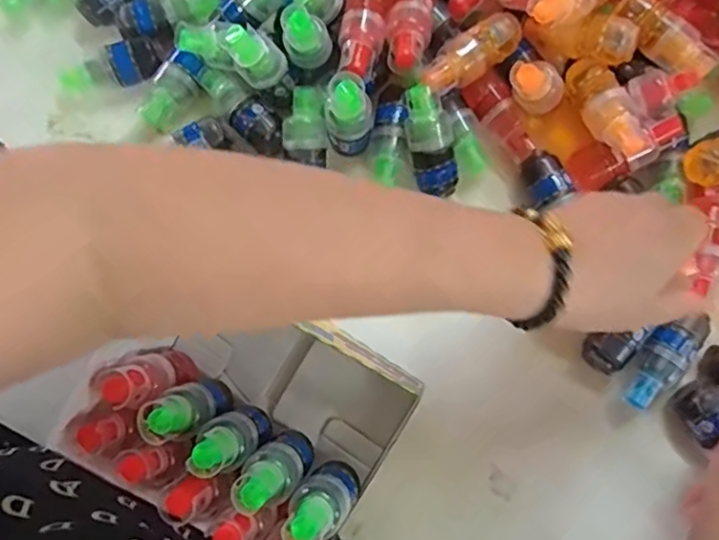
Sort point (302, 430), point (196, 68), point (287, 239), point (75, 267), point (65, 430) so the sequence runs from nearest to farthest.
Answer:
point (75, 267), point (287, 239), point (65, 430), point (302, 430), point (196, 68)

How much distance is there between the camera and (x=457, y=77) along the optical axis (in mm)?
415

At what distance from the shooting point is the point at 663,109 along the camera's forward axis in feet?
1.352

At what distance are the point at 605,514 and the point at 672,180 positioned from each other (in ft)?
0.765

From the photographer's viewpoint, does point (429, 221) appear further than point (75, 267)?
Yes

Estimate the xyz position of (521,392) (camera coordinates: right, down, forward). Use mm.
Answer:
(111, 84, 408)

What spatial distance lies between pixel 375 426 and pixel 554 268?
0.531 feet

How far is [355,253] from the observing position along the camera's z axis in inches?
10.67

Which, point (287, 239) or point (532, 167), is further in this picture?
point (532, 167)

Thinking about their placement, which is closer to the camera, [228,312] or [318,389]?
[228,312]

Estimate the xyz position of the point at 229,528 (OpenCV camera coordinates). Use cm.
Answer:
(-6.9, 13.8, 32.0)

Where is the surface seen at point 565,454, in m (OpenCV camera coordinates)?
(0.139, 0.125, 0.401)

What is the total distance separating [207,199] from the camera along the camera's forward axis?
231 mm

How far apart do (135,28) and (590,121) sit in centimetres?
33.4

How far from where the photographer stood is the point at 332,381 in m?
0.387

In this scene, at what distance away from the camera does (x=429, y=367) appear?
0.401m

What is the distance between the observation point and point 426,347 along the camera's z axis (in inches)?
15.78

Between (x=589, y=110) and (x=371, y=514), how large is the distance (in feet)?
0.992

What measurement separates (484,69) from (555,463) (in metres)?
0.275

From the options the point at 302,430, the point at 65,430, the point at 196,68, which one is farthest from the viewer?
the point at 196,68

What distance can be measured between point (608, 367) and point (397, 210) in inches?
8.24

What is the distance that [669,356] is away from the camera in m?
0.391

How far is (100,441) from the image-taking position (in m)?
0.340
